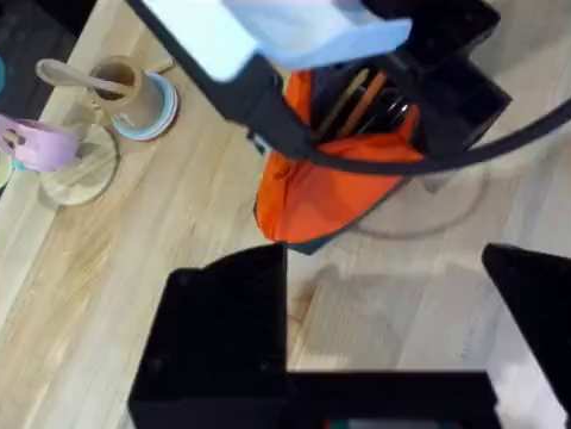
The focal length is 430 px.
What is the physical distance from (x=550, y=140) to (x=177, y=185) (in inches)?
14.48

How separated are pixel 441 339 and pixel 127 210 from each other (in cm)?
34.8

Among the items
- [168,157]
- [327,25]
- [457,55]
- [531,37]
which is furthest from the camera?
[168,157]

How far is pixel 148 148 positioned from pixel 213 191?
0.100 metres

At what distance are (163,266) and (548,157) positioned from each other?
15.17 inches

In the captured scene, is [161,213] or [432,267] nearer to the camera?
[432,267]

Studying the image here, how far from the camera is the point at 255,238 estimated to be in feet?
1.436

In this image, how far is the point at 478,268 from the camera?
0.380 meters

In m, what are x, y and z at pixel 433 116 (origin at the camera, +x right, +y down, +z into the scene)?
(0.088, -0.058, 0.258)

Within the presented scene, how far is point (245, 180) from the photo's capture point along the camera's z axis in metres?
0.455

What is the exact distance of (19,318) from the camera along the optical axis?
486 millimetres

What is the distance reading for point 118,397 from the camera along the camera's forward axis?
17.15 inches

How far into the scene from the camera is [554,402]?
34.4cm

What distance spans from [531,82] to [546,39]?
0.046 metres

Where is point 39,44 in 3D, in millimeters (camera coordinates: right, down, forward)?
(-990, -683, 1758)

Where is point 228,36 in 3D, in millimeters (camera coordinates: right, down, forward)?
(-20, -64, 156)

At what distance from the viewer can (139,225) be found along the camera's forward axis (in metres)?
0.475

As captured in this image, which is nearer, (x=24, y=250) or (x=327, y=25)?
(x=327, y=25)

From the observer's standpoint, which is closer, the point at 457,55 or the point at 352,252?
the point at 457,55

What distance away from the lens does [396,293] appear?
0.392 metres

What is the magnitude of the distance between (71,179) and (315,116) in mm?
296

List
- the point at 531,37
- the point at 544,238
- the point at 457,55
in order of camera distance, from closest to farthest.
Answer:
1. the point at 457,55
2. the point at 544,238
3. the point at 531,37

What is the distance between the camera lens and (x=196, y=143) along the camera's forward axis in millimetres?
480
